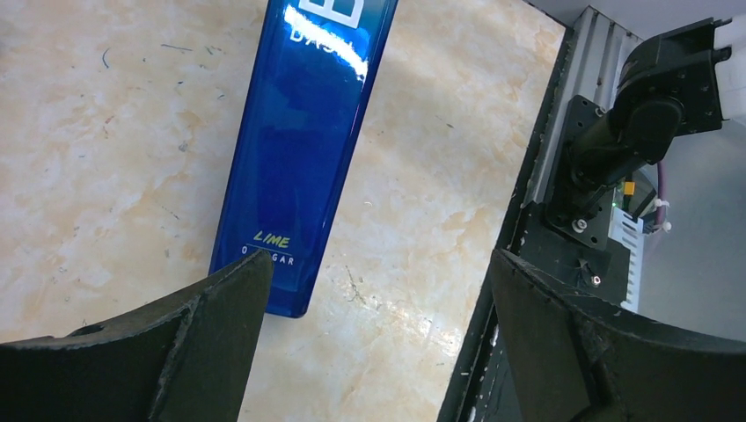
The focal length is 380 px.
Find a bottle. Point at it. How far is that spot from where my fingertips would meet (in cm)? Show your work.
Where the fingertips would meet: pixel (379, 260), depth ≈ 14.9 cm
Bottle: pixel (322, 40), depth ≈ 18.9 cm
Forward = object depth − fingertip depth = 18.9 − 14.9 = 4.0 cm
Right of the fingertips ≈ -2.8 cm
Down from the fingertips ≈ -10.5 cm
Total distance = √(forward² + right² + down²) = √(4.0² + (-2.8)² + (-10.5)²) = 11.6 cm
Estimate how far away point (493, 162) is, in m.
0.384
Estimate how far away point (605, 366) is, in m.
0.073
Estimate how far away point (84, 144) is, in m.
0.272
